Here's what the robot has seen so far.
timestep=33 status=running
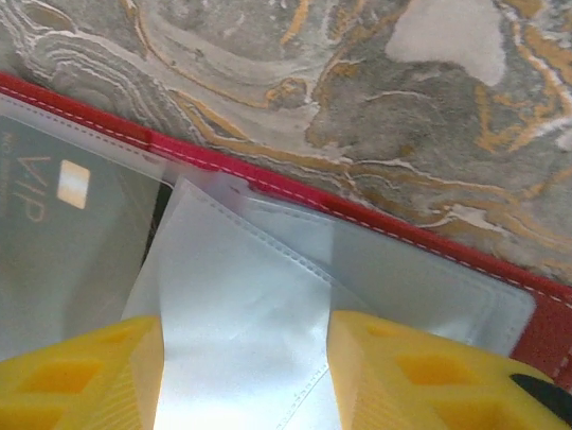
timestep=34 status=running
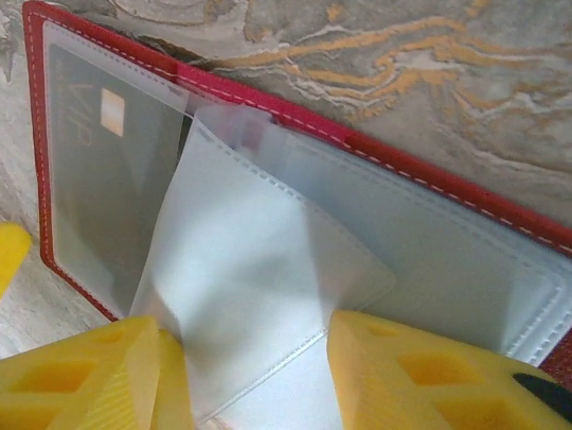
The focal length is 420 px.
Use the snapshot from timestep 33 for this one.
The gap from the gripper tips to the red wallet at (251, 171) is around four centimetres.
